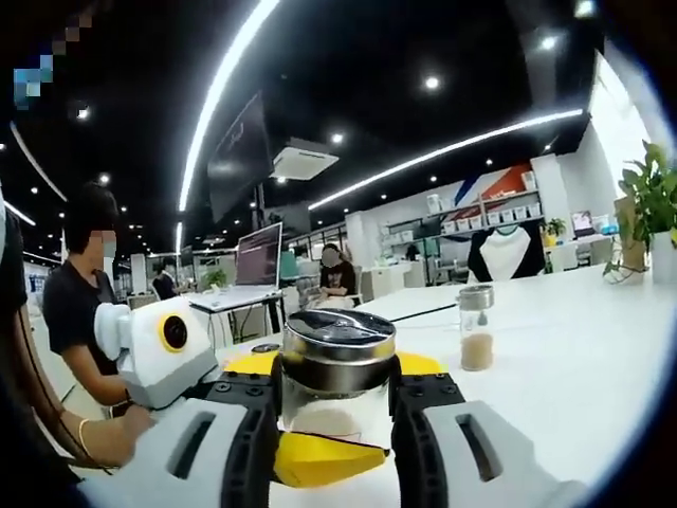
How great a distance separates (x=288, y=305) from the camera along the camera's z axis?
2355 mm

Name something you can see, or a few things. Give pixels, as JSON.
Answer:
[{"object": "white desk", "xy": [592, 340]}]

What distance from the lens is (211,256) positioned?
552.1 centimetres

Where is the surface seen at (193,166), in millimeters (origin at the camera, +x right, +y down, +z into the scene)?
(-1997, -1221, 2482)

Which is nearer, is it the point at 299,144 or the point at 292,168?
the point at 299,144

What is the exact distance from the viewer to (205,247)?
18.631 ft

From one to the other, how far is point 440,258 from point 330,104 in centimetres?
390.9

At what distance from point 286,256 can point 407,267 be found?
2.58 metres

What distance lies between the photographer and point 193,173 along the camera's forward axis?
2.68m

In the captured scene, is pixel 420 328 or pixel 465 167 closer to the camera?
pixel 420 328

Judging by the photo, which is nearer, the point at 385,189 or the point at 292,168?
the point at 292,168

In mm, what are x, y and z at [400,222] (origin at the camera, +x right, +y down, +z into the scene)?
(1617, -782, 5408)

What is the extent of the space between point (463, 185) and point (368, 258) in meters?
3.10

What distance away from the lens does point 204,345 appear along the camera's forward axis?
139 mm

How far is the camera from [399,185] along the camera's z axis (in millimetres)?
5377

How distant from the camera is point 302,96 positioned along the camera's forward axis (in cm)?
221.0

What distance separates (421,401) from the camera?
61mm

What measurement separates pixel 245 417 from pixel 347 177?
495.5cm
